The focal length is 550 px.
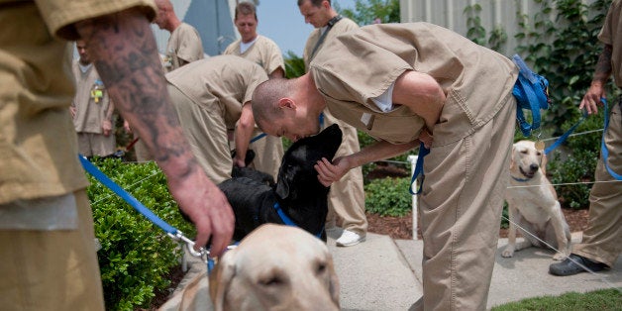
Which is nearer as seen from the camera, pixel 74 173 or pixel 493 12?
pixel 74 173

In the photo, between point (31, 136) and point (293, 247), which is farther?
point (293, 247)

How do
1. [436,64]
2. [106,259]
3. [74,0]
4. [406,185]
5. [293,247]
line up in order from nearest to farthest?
[74,0] < [293,247] < [436,64] < [106,259] < [406,185]

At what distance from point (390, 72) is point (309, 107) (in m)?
0.67

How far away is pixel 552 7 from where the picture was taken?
755 centimetres

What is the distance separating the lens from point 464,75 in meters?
2.59

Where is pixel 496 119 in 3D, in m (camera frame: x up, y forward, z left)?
(0.17, 2.67, -0.90)

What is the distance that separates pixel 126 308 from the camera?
10.4ft

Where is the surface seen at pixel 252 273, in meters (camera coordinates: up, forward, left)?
(-0.38, 1.78, 0.19)

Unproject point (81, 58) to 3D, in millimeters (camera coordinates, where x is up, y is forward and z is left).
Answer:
(1172, 6699, 2782)

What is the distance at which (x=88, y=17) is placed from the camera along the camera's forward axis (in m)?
1.20

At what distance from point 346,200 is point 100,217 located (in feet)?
8.95

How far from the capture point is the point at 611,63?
4184 mm

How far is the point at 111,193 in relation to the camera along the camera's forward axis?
3.51 meters

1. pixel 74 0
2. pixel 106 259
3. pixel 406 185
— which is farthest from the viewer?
pixel 406 185

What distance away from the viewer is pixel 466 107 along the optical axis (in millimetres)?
2566

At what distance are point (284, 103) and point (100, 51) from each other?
174 centimetres

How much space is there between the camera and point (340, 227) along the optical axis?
5.91m

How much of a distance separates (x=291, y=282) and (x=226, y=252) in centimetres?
26

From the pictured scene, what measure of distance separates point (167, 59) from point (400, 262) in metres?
3.65

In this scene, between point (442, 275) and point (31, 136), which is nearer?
point (31, 136)

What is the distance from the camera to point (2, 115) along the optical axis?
3.88ft

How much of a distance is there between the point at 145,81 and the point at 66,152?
0.83 feet
